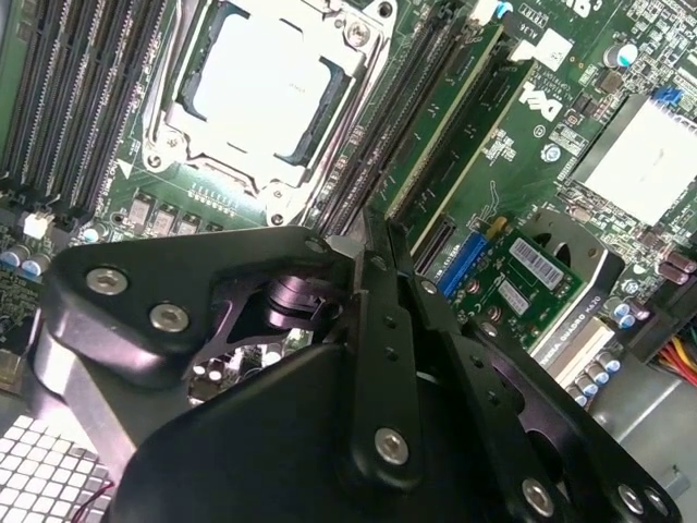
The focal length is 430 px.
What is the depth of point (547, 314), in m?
0.144
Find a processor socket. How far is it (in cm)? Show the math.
Pixel: (274, 81)
Edge pixels: (185, 44), (351, 121)
Span in the image = √((351 − 185)² + (121 − 44)²) = 183 px
True span ≈ 6.8 cm
Depth = focal length × true span / span in the image = 430 × 6.8 / 183 = 16.0 cm
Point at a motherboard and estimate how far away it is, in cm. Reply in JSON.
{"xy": [524, 131], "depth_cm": 18.5}
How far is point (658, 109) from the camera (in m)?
0.176
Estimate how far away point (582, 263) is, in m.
0.143
